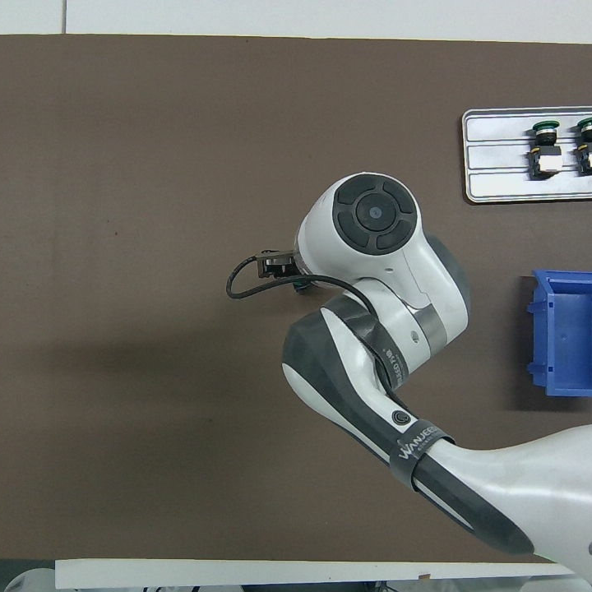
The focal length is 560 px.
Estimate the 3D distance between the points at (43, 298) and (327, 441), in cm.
47.6
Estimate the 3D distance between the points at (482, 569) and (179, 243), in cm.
65.6
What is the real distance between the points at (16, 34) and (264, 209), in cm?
48.2
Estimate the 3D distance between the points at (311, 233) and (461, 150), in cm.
47.5
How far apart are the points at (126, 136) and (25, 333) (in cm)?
33.7
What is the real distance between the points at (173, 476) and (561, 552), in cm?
59.7
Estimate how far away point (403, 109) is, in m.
0.880
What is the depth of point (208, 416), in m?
0.838
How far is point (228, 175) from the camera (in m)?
0.874
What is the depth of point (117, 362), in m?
0.844
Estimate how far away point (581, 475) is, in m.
0.361
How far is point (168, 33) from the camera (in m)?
0.886
